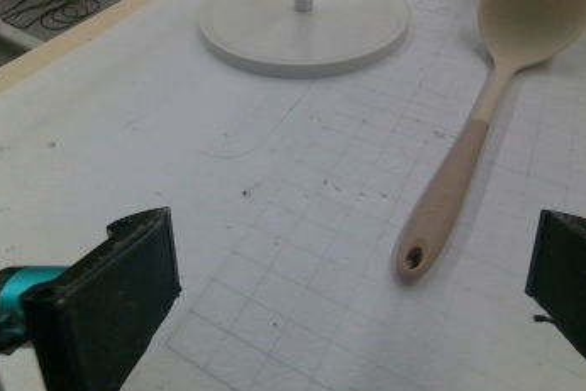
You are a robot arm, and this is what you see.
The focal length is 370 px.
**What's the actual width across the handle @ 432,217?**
Approximately 2.1 cm

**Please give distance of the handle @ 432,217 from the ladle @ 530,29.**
Approximately 22.7 cm

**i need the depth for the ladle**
Approximately 31.5 cm

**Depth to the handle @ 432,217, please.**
Approximately 20.6 cm

